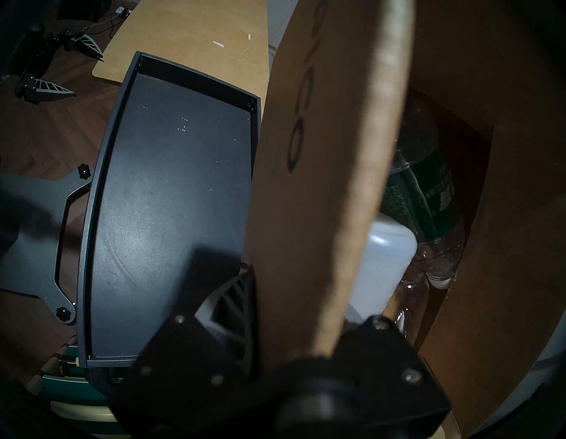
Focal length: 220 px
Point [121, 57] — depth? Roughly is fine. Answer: about 52 cm
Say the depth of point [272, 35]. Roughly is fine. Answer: about 211 cm
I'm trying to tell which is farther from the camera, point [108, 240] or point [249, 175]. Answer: point [249, 175]
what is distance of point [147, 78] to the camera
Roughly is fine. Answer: about 48 cm
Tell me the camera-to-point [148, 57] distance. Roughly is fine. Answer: about 44 cm
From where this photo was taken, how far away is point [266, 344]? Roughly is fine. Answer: about 7 cm
